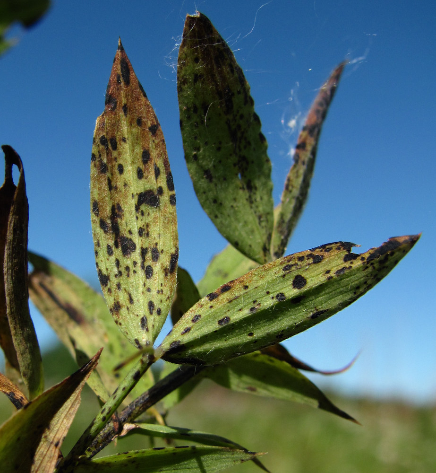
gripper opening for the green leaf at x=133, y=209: 1.1cm
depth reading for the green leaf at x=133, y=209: 8.8cm
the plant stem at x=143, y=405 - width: 0.2cm
